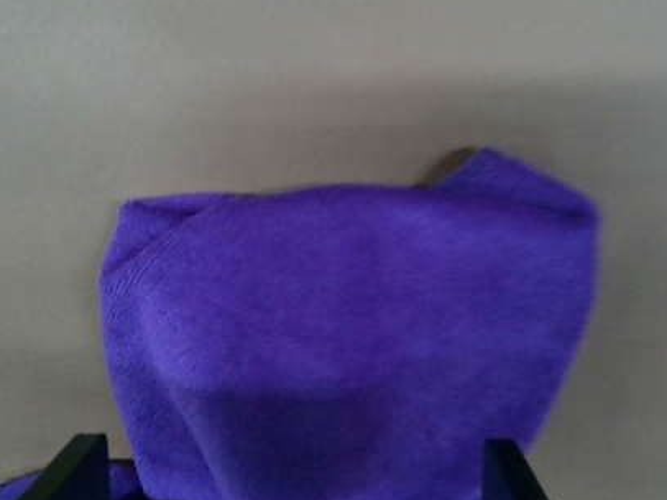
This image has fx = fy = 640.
For the spot at pixel (216, 298) versus the spot at pixel (48, 379), the deeper object is the spot at pixel (48, 379).
Looking through the camera, the spot at pixel (224, 56) is about 17.3 centimetres away.
The distance separating the spot at pixel (50, 308) and the spot at pixel (48, 379) is roughly 2.4 centimetres.
Comparing how far the spot at pixel (579, 311) and the spot at pixel (621, 418) are from the camera, the farther is the spot at pixel (621, 418).
The z-distance from the camera to the spot at pixel (50, 308) is 19.6 centimetres.
